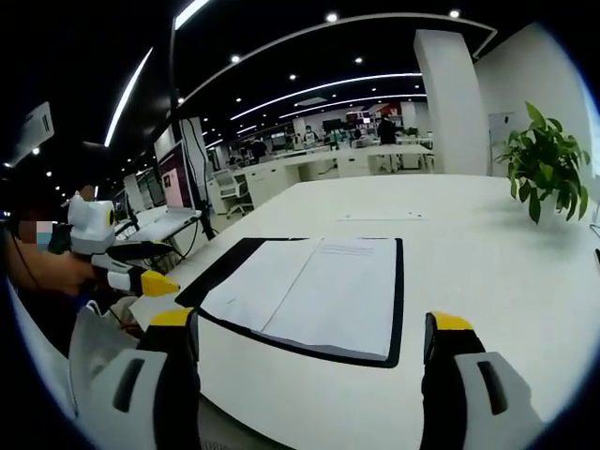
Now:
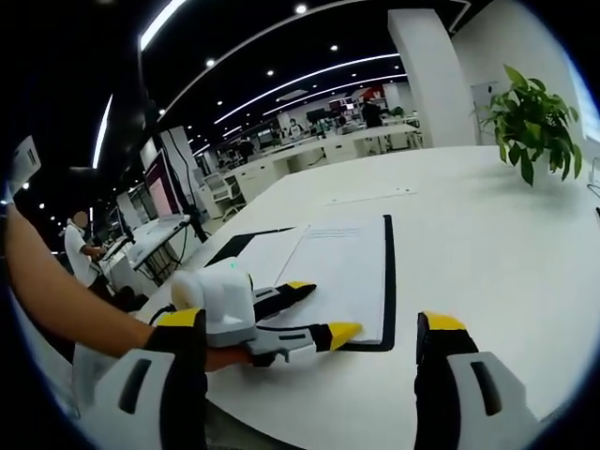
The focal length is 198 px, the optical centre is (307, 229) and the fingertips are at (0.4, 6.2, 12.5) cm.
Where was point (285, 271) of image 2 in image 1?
[297, 282]
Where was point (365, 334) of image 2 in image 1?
[371, 350]
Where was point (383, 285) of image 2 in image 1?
[392, 307]
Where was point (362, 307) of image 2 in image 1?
[370, 326]
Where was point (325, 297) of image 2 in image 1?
[335, 313]
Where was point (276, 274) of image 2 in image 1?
[287, 284]
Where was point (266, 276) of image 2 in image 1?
[277, 285]
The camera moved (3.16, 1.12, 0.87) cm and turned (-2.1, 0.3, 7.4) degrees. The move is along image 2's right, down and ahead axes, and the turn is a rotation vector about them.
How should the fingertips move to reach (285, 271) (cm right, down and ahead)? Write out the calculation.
Same point in image 1: (297, 282)
Lens distortion: too large to triangulate
Depth by eye ≈ 36.4 cm
Right of the camera ≈ -4.2 cm
Down from the camera ≈ 7.8 cm
Offset = (right, down, depth) − fingertips = (-4.2, 7.8, 36.4) − (0.4, 6.2, 12.5) = (-4.6, 1.6, 23.9) cm
Would the fingertips close on that exact spot? no
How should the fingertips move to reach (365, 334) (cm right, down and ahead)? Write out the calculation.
Same point in image 1: (371, 350)
Lens distortion: too large to triangulate
Depth by eye ≈ 20.3 cm
Right of the camera ≈ 6.7 cm
Down from the camera ≈ 12.3 cm
Offset = (right, down, depth) − fingertips = (6.7, 12.3, 20.3) − (0.4, 6.2, 12.5) = (6.3, 6.1, 7.8) cm
Would the fingertips close on that exact spot? no
